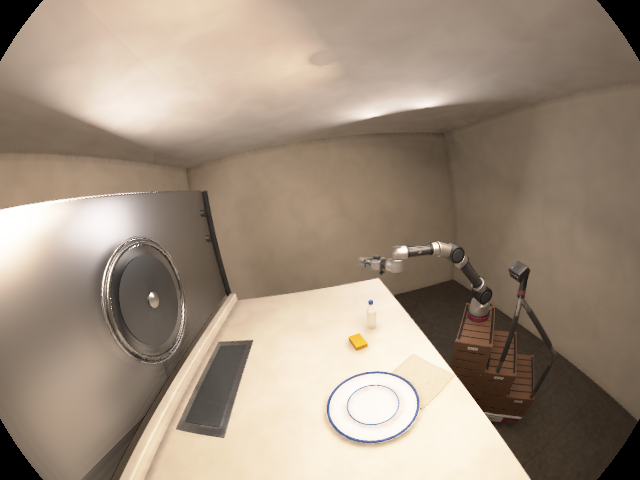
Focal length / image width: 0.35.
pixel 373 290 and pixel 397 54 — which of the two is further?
pixel 373 290

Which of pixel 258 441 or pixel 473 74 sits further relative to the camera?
pixel 473 74

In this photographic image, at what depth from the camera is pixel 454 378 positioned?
82.6cm

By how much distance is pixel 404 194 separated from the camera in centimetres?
316.1

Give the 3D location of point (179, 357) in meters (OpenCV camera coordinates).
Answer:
(-1.019, 0.852, 1.217)

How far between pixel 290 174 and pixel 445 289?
3105 millimetres

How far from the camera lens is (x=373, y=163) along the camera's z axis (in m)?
3.039

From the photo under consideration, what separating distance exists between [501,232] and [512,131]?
50.85 inches

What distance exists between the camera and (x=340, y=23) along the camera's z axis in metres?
0.629

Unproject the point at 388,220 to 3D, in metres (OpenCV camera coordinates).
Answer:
(1.038, -0.296, 3.231)

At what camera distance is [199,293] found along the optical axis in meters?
1.762

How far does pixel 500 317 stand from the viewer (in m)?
2.144

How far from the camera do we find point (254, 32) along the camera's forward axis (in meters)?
0.612

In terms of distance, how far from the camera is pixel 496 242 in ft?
7.616

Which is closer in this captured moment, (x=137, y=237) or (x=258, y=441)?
(x=258, y=441)

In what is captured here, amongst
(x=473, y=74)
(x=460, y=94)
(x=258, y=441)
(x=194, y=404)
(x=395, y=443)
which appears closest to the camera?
(x=395, y=443)

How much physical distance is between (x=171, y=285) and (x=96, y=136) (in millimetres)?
1250

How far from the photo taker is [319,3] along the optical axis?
19.30 inches

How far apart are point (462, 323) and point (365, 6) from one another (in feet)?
6.175

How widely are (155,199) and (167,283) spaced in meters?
0.621

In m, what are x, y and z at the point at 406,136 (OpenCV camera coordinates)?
(1.333, -1.595, 2.971)

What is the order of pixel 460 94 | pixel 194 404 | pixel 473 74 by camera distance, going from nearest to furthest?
pixel 194 404 → pixel 473 74 → pixel 460 94

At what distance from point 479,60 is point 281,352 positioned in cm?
231.2
